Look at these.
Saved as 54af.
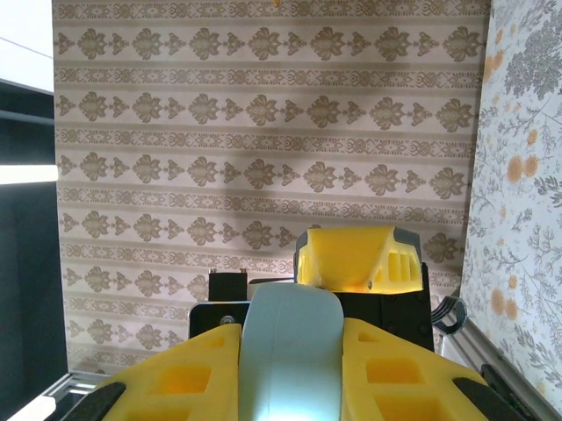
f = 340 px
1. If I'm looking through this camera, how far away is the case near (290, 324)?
3.4 in
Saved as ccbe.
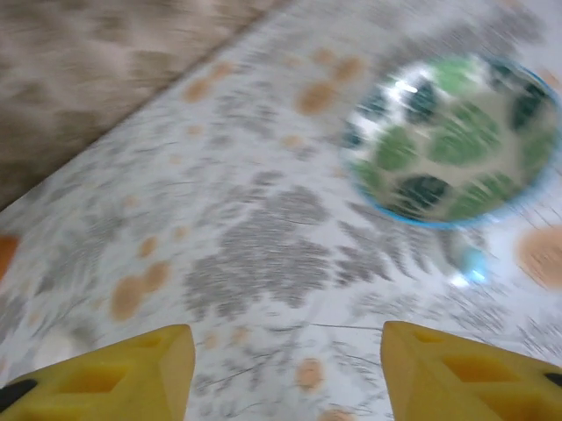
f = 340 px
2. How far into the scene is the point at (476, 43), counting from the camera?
11.3 in
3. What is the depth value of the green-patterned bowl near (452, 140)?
9.8 in
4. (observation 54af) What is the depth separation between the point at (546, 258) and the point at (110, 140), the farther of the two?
15.8 in
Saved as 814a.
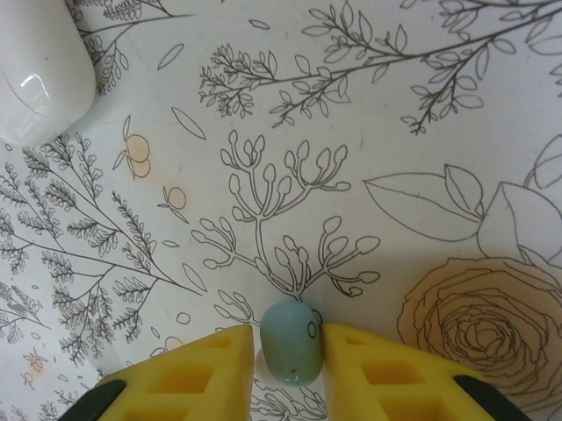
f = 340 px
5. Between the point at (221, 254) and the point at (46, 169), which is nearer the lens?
The point at (221, 254)
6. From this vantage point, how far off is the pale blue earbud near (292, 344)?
3.5 in
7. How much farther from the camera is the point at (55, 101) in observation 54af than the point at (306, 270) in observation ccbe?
21.6 in
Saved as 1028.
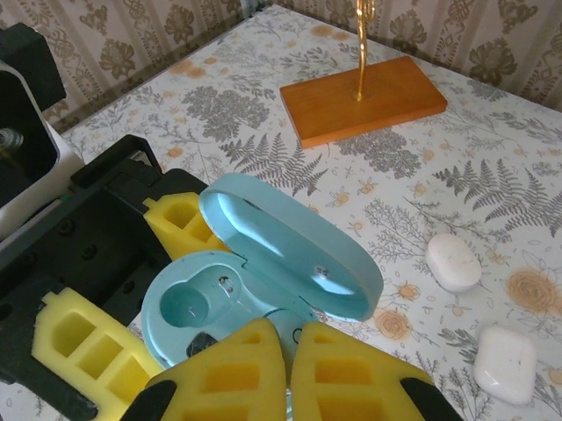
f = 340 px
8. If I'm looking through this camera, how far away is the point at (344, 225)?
15.7 in
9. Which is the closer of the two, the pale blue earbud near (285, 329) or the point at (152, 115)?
The pale blue earbud near (285, 329)
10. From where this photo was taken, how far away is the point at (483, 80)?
20.7 in
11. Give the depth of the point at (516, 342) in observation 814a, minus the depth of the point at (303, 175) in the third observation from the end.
-9.4 in
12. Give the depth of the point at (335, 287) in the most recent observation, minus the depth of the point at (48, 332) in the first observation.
-90.0 in
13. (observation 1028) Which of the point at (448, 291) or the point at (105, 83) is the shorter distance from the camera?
The point at (448, 291)
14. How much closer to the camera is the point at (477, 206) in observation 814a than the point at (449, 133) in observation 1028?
15.4 in
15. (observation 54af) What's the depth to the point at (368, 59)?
28.4 in
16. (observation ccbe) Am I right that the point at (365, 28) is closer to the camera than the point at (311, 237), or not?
No
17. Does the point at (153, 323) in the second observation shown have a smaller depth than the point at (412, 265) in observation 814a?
No
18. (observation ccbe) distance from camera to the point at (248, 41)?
17.2 in
